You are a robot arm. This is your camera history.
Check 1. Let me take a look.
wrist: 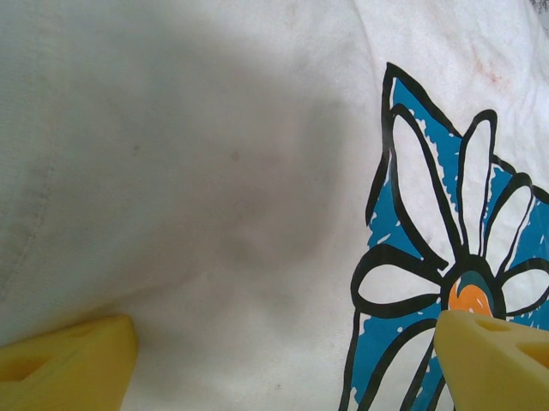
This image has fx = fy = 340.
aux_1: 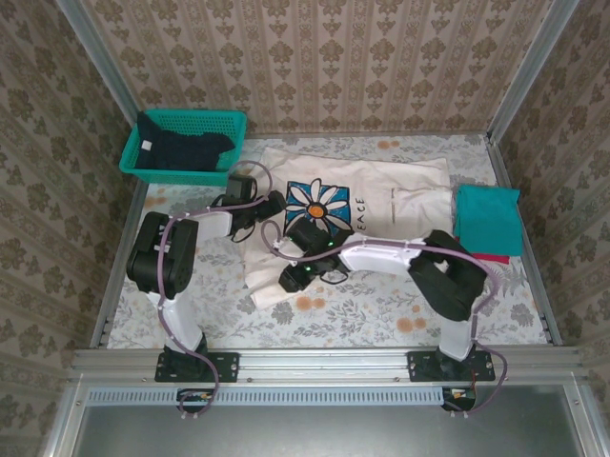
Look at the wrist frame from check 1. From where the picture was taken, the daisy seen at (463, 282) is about 7 in away.
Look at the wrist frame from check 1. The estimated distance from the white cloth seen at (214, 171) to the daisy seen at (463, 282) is 6 in.
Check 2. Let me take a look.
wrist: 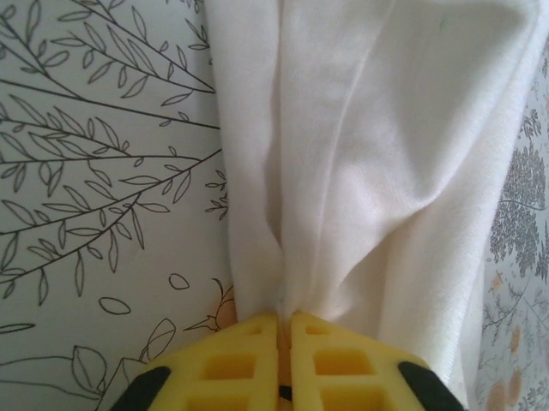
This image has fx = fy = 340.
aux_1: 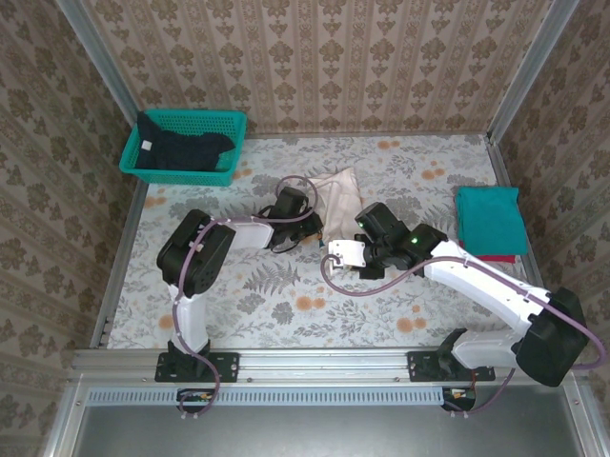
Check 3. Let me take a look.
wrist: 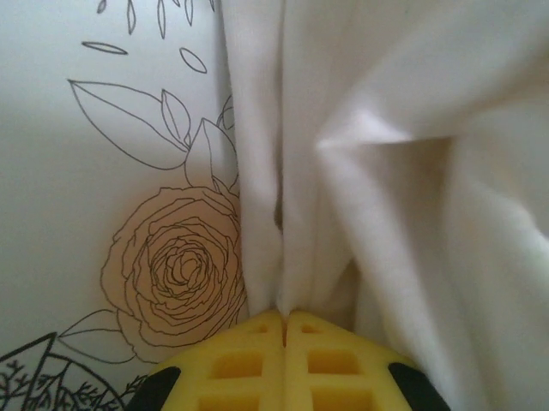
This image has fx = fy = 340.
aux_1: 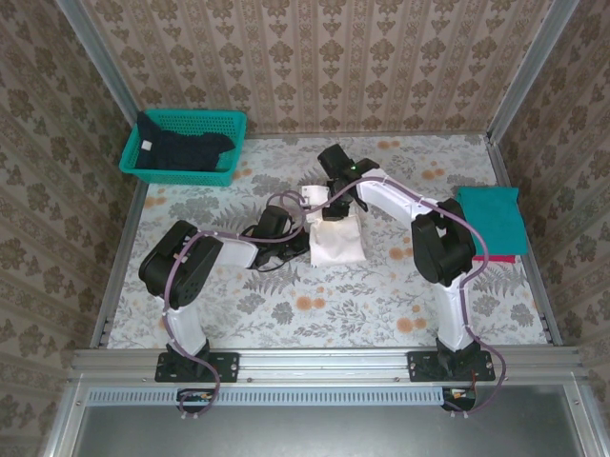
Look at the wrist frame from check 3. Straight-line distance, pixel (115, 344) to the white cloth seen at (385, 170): 3 in.
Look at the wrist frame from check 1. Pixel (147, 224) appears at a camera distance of 4 in.
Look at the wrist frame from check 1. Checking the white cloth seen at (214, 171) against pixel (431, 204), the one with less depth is the white cloth seen at (214, 171).
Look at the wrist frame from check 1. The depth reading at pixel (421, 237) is 6 in.
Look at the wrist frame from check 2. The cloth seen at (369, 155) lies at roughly 4 in from the camera.
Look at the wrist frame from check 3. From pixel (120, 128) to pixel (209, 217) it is 1 in.
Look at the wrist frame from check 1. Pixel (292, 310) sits 5 in from the camera.
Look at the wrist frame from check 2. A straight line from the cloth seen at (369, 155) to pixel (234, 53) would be 2 in long.
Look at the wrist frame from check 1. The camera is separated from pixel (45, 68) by 3 in.
